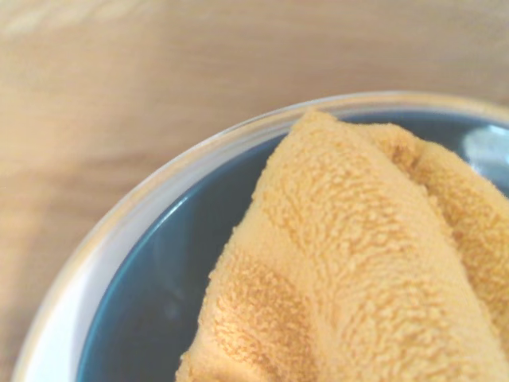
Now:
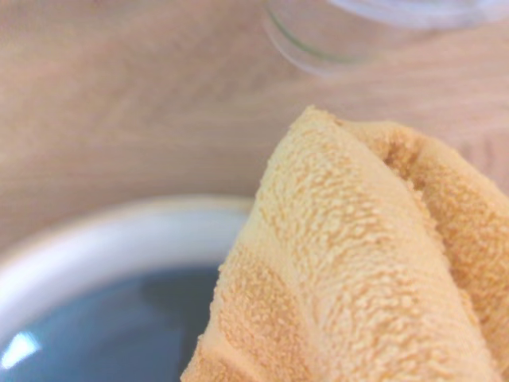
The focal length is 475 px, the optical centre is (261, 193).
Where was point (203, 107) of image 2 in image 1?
out of view
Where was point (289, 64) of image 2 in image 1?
out of view
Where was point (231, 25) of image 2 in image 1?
out of view
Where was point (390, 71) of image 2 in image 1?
out of view
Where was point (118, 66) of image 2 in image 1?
out of view
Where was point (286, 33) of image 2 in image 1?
out of view
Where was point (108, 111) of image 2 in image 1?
out of view
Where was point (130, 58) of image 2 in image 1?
out of view
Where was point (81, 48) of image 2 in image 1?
out of view
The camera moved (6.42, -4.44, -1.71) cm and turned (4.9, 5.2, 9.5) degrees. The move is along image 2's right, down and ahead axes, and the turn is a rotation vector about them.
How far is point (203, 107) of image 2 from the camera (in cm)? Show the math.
Match in image 1: out of view, so can't triangulate
Estimated depth ≈ 20.8 cm
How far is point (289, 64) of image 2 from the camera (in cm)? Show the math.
Match in image 1: out of view, so can't triangulate
Estimated depth ≈ 21.3 cm
